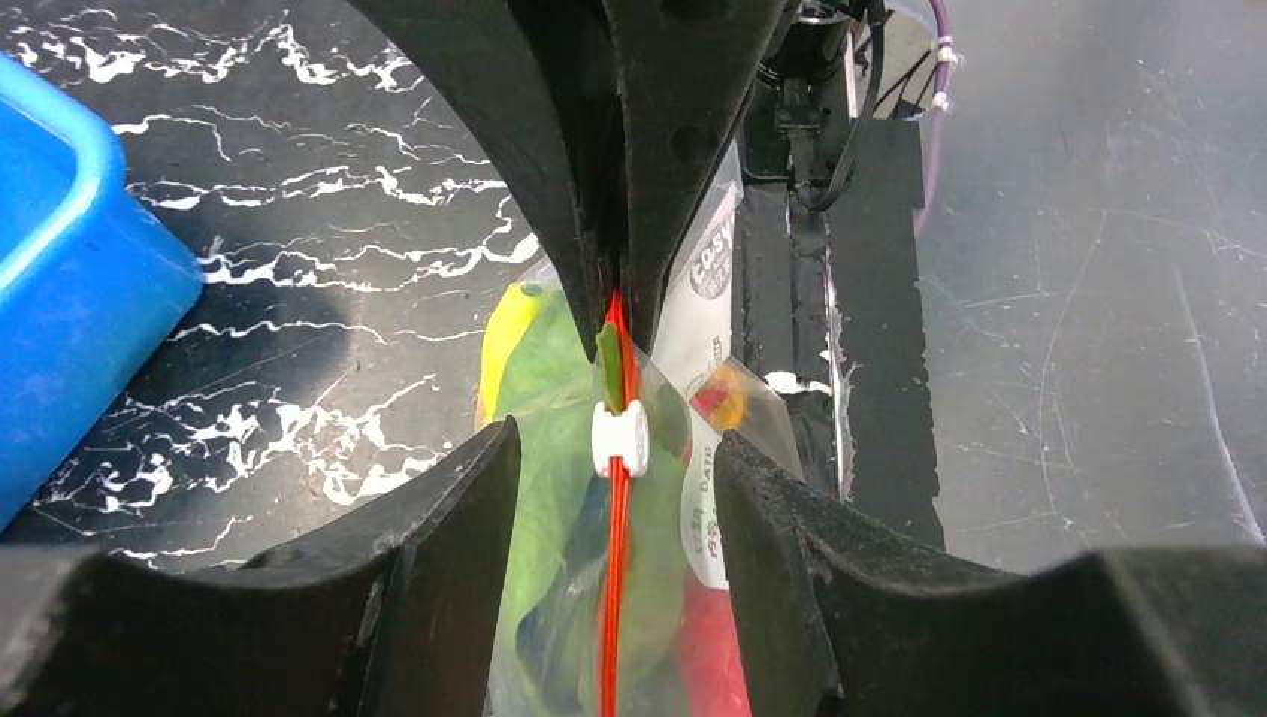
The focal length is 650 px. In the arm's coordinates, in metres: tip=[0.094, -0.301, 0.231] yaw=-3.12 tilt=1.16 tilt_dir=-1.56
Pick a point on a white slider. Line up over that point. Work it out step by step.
White slider: pixel (619, 438)
Where the gripper would land: (613, 446)
Gap right in the picture ≈ 0.001 m
Gap up in the picture ≈ -0.001 m
Picture right, in the arm's axes = (cos(yaw), sin(yaw)) = (cos(-3.12), sin(-3.12)) = (-1.000, -0.022)
Picture up, in the arm's axes = (-sin(yaw), cos(yaw)) = (0.022, -1.000)
Move = gap right × picture right + gap up × picture up = 0.001 × (-1.000, -0.022) + (-0.001) × (0.022, -1.000) = (-0.001, 0.001) m
New position = tip + move = (0.094, -0.301) + (-0.001, 0.001) = (0.093, -0.300) m
Distance to move = √((-0.001)² + 0.001²) = 0.001 m
Already lined up (within 0.02 m)? 0.001 < 0.02, so yes
